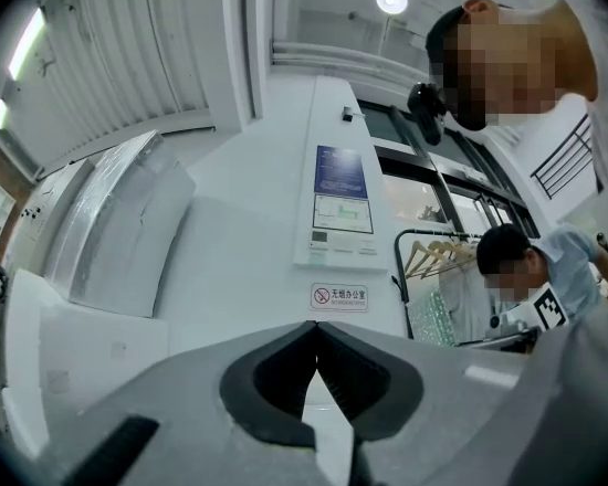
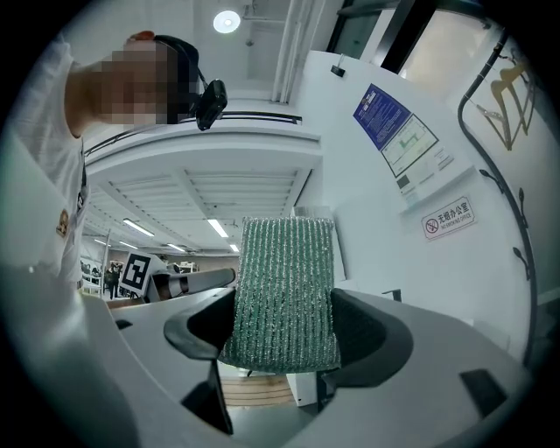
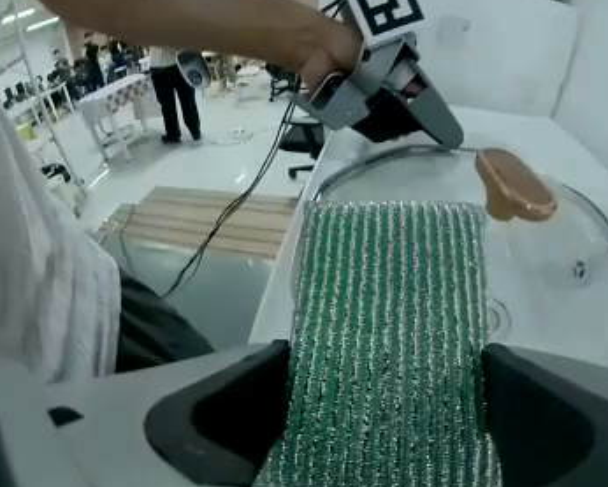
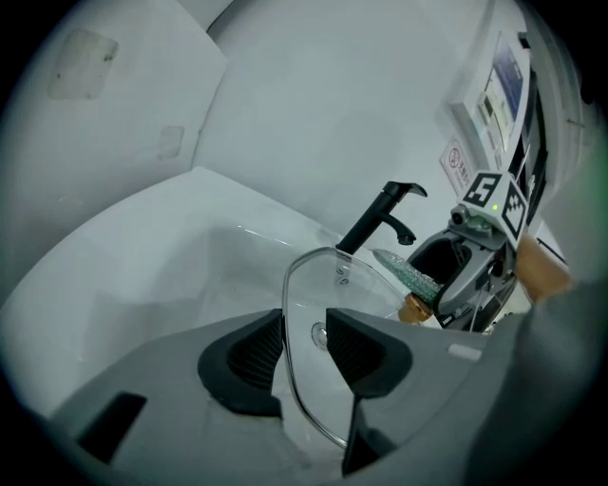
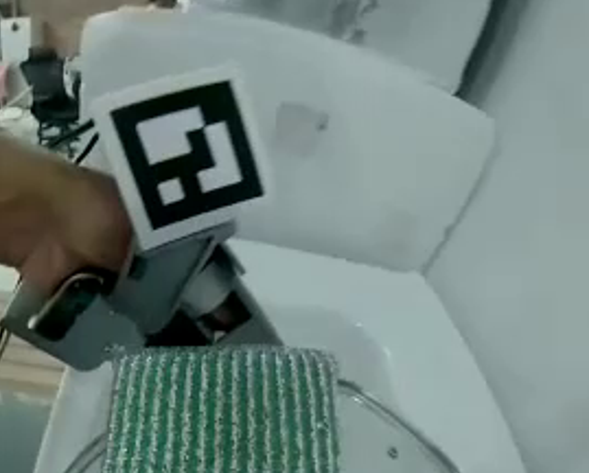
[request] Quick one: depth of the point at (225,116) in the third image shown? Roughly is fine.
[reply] The depth is 315 centimetres.
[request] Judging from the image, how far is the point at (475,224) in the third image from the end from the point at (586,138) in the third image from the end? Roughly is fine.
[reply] ~48 centimetres
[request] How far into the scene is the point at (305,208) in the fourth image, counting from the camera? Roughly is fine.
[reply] 35 centimetres.
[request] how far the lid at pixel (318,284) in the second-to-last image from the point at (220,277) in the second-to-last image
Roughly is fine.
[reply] It's about 18 centimetres.
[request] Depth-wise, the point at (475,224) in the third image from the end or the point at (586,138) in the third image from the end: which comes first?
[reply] The point at (475,224) in the third image from the end.
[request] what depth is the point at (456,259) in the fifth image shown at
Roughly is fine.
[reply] It's about 49 centimetres away.
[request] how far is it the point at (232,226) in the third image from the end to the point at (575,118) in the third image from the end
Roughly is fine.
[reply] Estimated: 162 centimetres.
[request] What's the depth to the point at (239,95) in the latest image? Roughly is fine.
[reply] It's 15 centimetres away.
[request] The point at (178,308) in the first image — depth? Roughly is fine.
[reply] Maybe 61 centimetres.
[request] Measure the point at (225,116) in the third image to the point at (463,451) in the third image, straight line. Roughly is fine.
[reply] My estimate is 363 centimetres.
